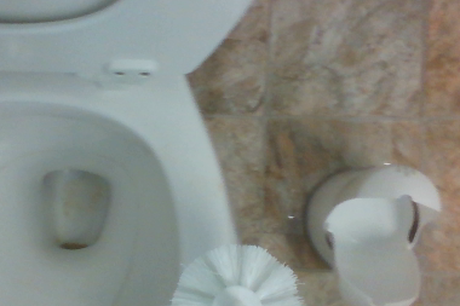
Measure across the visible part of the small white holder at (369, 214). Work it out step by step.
Real span ~ 13.9 cm
Edge pixels: (308, 220), (411, 247)
Apparent span = sqrt((411 - 308)**2 + (247 - 220)**2) = 106 px
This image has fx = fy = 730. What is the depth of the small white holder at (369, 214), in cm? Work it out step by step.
Distance from the camera = focal length * real span / apparent span = 730 * 13.9 / 106 = 95.7 cm
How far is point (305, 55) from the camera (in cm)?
100.4
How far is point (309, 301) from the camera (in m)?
0.95
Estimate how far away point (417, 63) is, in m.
0.99
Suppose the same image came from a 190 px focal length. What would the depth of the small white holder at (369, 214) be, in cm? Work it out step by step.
Distance from the camera = focal length * real span / apparent span = 190 * 13.9 / 106 = 24.9 cm
